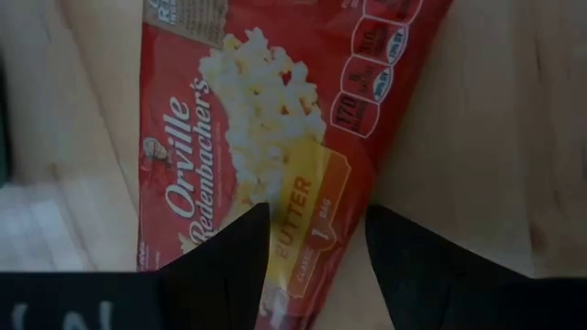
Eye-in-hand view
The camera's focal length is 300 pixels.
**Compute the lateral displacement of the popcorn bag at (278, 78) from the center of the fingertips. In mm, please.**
left by 16 mm

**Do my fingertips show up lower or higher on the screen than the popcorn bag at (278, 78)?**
lower

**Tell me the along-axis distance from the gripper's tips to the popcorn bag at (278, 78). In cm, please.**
0.6 cm

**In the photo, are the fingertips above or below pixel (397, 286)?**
above

